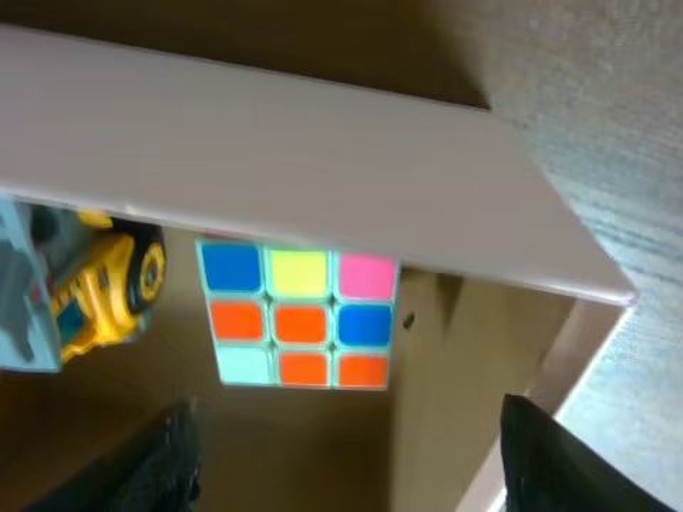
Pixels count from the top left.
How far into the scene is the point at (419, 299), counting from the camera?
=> 19.1 centimeters
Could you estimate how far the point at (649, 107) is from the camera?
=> 15.7 centimeters
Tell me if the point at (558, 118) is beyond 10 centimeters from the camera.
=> Yes
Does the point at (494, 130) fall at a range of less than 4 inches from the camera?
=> No
